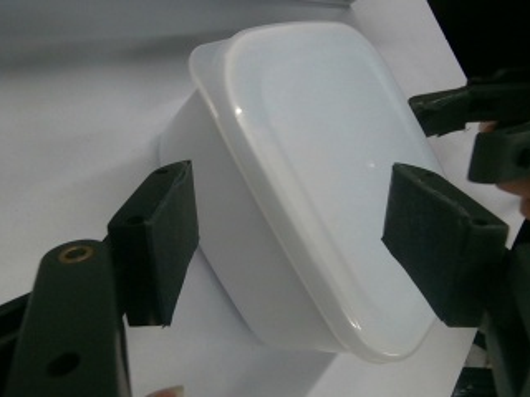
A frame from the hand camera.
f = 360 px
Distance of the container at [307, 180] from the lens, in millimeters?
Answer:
115 mm
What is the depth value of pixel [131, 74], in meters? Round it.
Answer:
0.16 m
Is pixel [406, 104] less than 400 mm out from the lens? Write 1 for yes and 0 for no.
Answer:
1
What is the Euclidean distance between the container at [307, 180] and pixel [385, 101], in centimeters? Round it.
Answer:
8 cm
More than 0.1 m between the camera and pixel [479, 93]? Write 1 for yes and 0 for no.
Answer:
1
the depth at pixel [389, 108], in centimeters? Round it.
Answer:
17 cm
